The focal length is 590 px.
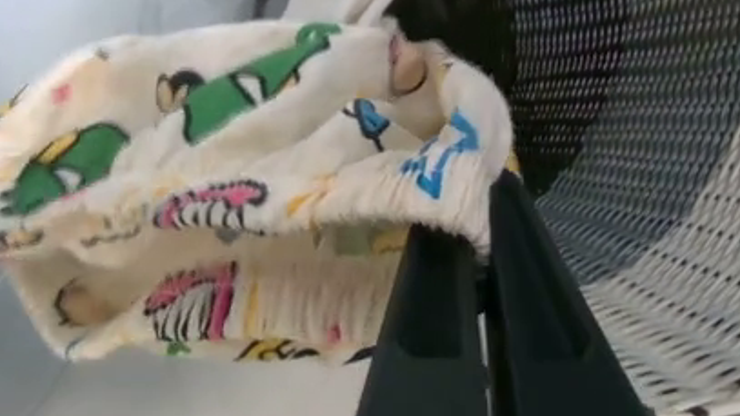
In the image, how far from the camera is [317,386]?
691 millimetres

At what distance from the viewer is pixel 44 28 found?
0.507 meters

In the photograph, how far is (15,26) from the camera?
499mm

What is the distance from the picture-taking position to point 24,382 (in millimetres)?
560
